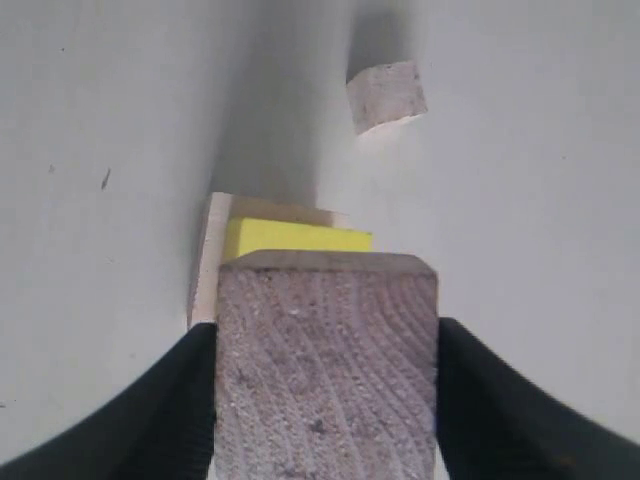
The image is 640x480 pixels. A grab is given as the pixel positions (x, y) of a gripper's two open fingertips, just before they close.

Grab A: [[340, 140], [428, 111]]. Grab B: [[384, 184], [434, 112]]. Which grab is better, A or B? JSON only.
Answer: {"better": "A", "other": "slips"}

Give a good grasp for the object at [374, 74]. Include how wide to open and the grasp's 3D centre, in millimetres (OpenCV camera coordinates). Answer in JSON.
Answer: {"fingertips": [[347, 135], [396, 60]], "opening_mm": 71, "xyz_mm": [41, -92, 368]}

